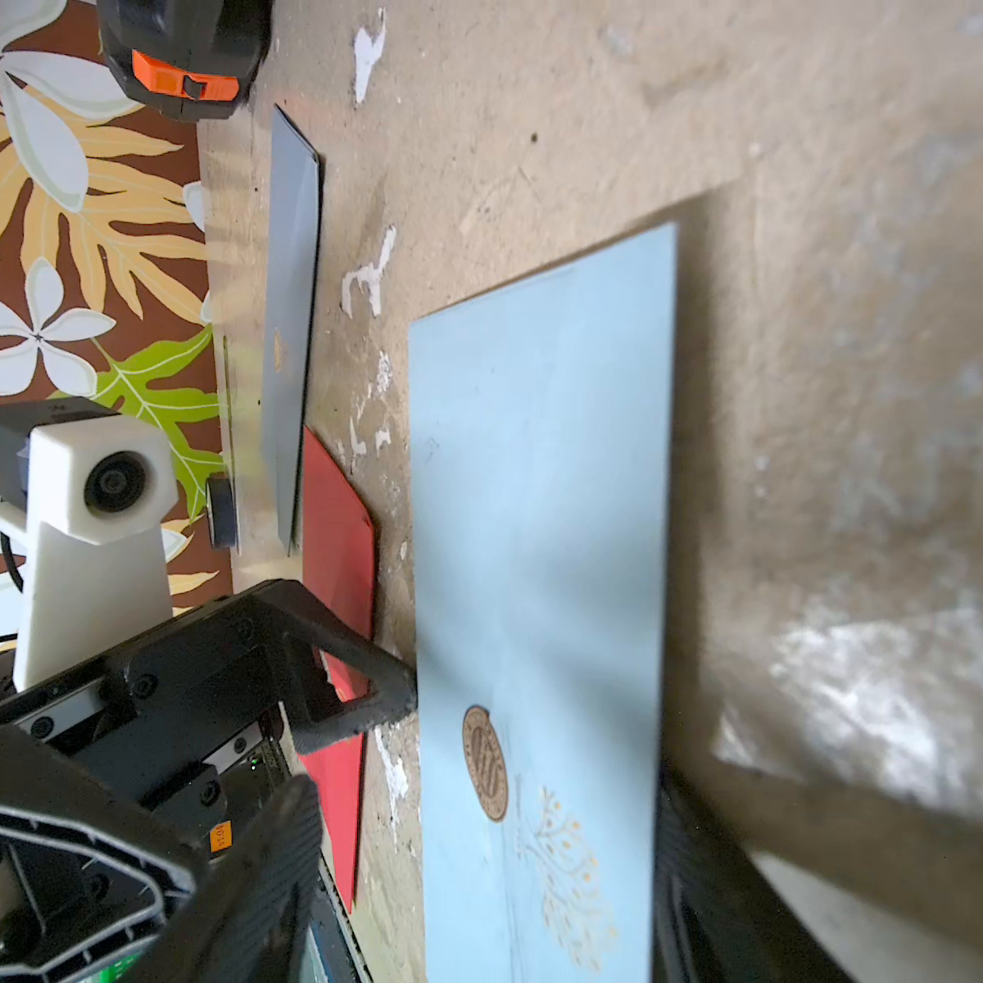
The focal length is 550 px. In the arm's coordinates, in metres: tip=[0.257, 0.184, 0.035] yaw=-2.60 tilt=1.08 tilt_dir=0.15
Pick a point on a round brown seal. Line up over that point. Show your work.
Round brown seal: pixel (484, 755)
Going straight down, the gripper lands at: (625, 748)
Gap right in the picture ≈ -0.058 m
Gap up in the picture ≈ -0.033 m
Picture right, in the arm's axes = (cos(yaw), sin(yaw)) = (cos(-2.60), sin(-2.60)) = (-0.857, -0.516)
Picture up, in the arm's axes = (-sin(yaw), cos(yaw)) = (0.516, -0.857)
Move = gap right × picture right + gap up × picture up = -0.058 × (-0.857, -0.516) + (-0.033) × (0.516, -0.857) = (0.033, 0.058) m
Goal = tip + move = (0.257, 0.184) + (0.033, 0.058) = (0.290, 0.242) m
Distance to move = √(0.033² + 0.058²) = 0.067 m
Already lined up (within 0.02 m)? 0.067 ≥ 0.02, so no
